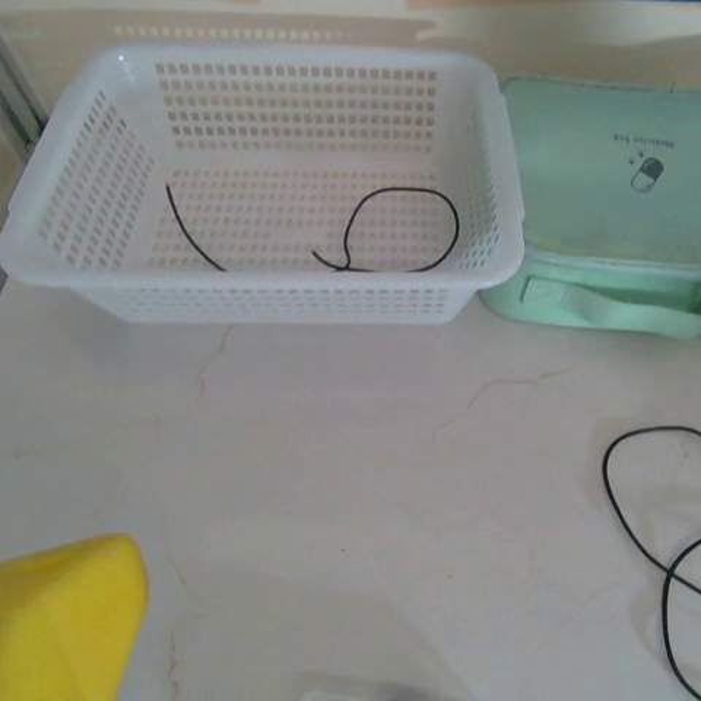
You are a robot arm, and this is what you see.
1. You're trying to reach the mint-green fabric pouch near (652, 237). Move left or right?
right
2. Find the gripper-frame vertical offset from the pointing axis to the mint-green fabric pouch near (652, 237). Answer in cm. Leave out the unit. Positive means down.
3.7
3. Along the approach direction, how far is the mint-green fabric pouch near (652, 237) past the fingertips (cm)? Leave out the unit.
35.3
